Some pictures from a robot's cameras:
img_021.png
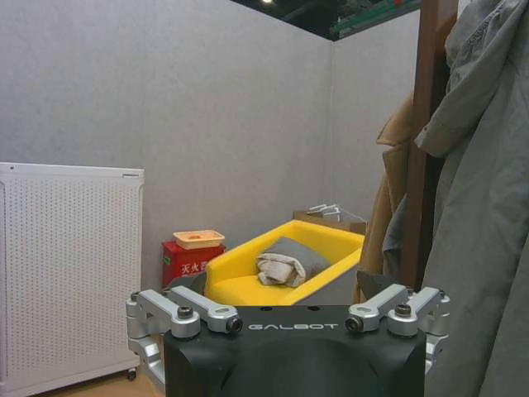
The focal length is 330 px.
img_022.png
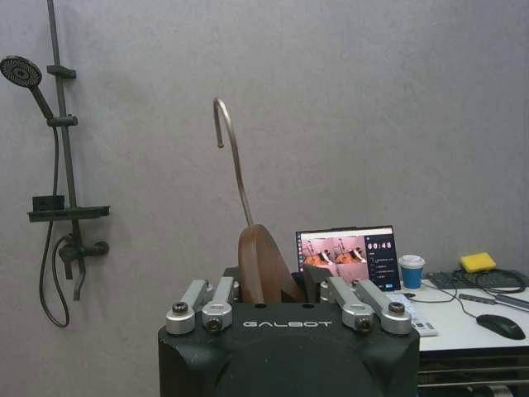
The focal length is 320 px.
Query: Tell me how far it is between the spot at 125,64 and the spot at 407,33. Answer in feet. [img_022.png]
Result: 3.7 feet
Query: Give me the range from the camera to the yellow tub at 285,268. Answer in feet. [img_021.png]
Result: 6.2 feet
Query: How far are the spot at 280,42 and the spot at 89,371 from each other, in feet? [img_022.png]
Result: 5.4 feet
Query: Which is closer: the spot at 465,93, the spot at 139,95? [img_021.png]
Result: the spot at 465,93
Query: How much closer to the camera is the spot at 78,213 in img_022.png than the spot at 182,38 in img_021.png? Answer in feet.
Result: 2.5 feet
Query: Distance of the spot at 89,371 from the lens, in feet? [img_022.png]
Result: 4.7 feet
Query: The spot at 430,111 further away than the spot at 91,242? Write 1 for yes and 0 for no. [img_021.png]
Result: 0
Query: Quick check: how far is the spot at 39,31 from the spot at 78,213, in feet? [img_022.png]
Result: 2.5 feet
